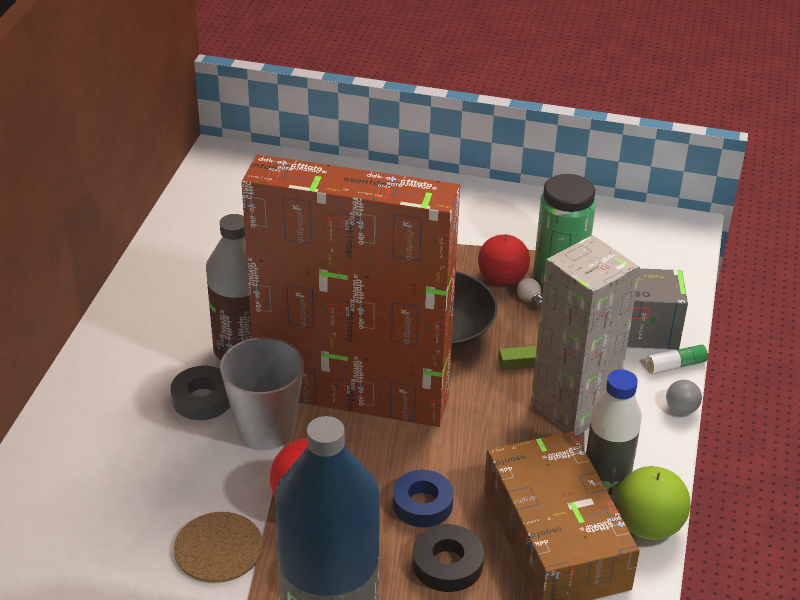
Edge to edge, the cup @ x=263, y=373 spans 0.08 m.
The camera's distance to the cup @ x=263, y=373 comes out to 1.56 m.
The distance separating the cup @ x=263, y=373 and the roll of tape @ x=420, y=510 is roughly 0.24 m.
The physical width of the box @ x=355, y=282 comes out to 0.22 m.
